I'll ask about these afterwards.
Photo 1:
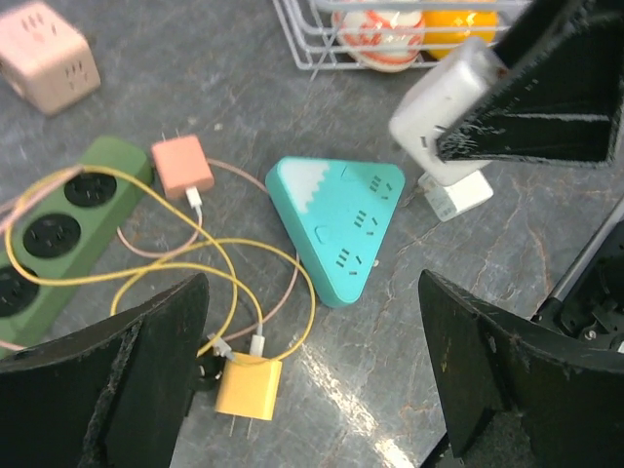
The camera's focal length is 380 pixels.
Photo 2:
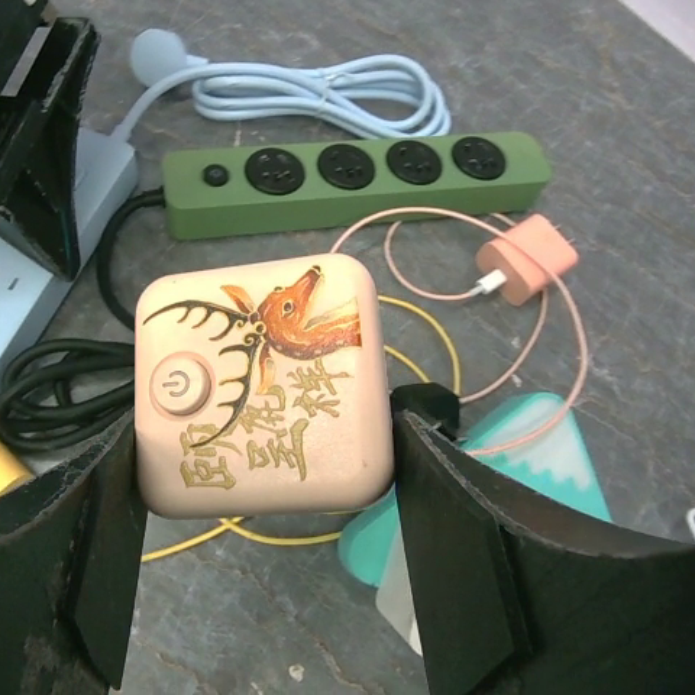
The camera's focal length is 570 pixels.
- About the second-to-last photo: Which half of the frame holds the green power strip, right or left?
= left
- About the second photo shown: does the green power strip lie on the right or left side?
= left
